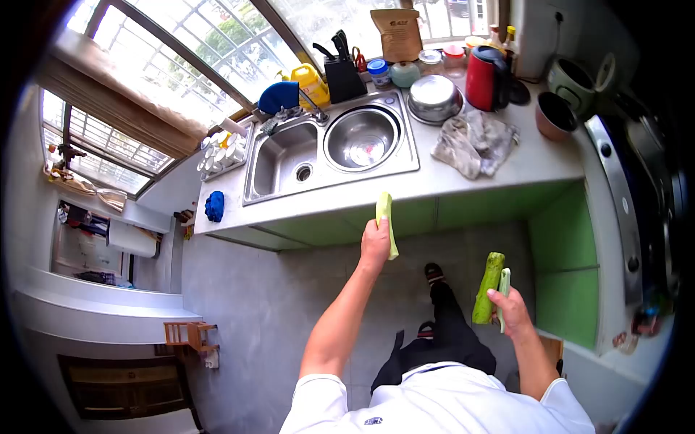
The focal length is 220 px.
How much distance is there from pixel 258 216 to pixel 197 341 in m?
1.699

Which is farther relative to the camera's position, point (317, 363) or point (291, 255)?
point (291, 255)

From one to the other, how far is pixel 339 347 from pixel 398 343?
0.365 metres

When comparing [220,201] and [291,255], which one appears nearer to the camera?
[220,201]

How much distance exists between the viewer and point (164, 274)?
2098mm

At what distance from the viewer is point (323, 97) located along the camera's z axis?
0.845 m

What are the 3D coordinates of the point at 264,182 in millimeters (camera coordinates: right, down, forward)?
(-403, -207, 1025)

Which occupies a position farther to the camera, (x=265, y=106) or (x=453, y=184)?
(x=265, y=106)

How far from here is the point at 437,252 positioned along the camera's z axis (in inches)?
48.64

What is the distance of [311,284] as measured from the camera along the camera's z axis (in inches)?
60.50

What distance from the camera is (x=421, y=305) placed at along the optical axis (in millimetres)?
1239

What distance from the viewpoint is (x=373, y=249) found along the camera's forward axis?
46.1 centimetres

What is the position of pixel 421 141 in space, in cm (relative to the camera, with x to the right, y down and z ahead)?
(25.0, -27.7, 68.2)

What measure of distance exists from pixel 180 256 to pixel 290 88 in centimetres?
270.2

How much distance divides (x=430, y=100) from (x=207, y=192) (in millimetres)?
1201

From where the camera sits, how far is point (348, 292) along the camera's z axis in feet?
1.387

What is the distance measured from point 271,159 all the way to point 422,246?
936 millimetres

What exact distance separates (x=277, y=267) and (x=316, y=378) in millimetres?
1509

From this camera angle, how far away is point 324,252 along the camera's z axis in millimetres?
1600

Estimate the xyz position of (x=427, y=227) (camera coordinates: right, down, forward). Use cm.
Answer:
(43.0, 1.9, 113.4)

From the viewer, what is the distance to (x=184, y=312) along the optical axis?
6.609 feet

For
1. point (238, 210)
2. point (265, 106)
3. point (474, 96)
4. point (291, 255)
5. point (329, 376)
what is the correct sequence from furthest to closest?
point (291, 255)
point (238, 210)
point (265, 106)
point (474, 96)
point (329, 376)

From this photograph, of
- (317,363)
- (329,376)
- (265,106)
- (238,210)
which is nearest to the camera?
(329,376)
